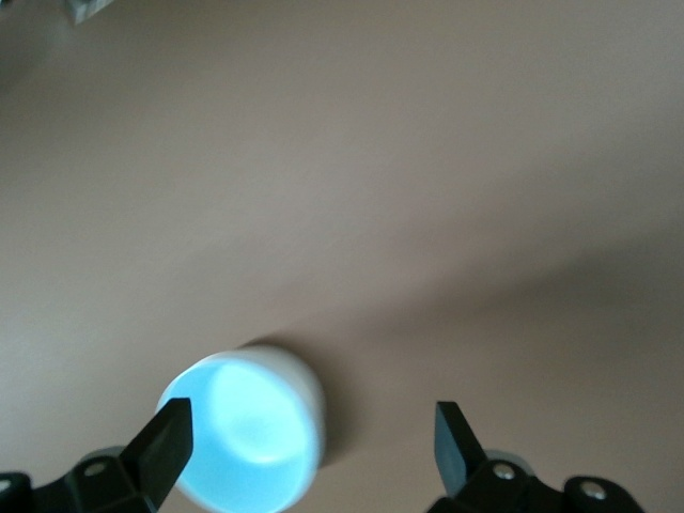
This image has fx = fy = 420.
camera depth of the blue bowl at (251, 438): 32.0 cm
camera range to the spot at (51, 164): 35.4 cm
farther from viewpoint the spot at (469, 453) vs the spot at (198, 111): the spot at (198, 111)
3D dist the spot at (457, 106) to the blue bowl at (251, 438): 28.9 cm
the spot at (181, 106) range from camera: 32.1 cm
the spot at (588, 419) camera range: 28.6 cm
